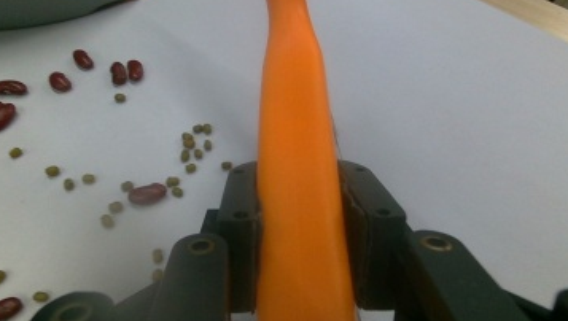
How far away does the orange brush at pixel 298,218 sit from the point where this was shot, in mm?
78 mm

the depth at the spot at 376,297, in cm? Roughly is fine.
8 cm

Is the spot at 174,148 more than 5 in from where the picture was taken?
Yes

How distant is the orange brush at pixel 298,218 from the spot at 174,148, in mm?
107 mm

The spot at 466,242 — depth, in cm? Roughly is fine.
16 cm

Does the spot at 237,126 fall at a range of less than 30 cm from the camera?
Yes

